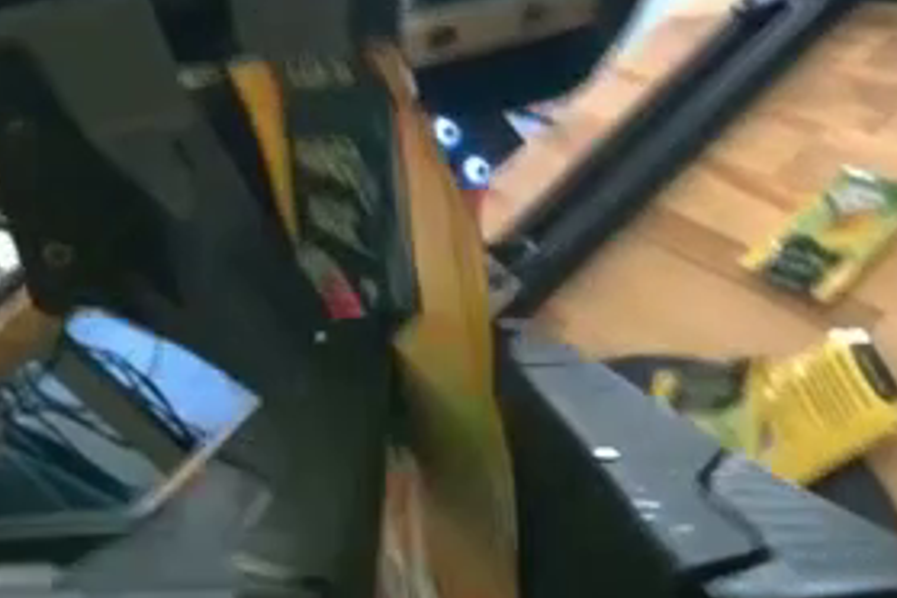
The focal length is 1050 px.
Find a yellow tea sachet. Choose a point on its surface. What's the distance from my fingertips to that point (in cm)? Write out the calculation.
Where the fingertips would meet: at (453, 377), depth ~ 10.9 cm
Yellow tea sachet: at (815, 262), depth ~ 51.2 cm
Ahead = object depth - fingertip depth = 51.2 - 10.9 = 40.3 cm
Right of the fingertips ~ 21.7 cm
Down from the fingertips ~ 1.3 cm
Total distance = sqrt(ahead**2 + right**2 + down**2) = sqrt(40.3**2 + 21.7**2 + 1.3**2) = 45.8 cm
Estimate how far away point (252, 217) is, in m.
0.143
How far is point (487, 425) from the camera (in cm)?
9.4
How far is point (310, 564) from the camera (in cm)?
6.0
